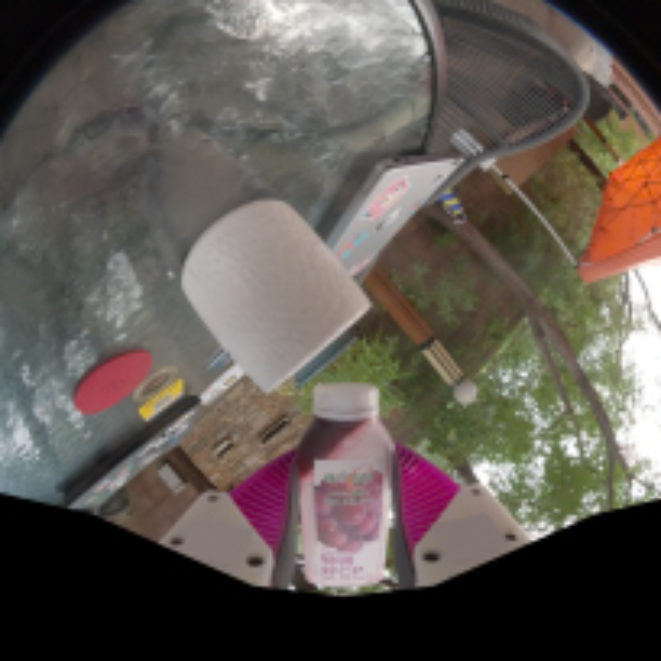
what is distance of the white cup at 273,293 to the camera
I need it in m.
0.15m
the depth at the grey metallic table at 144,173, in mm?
89mm
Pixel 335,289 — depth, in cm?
16cm
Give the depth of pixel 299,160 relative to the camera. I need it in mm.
163mm
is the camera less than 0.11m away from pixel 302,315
nope
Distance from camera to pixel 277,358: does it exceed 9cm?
yep
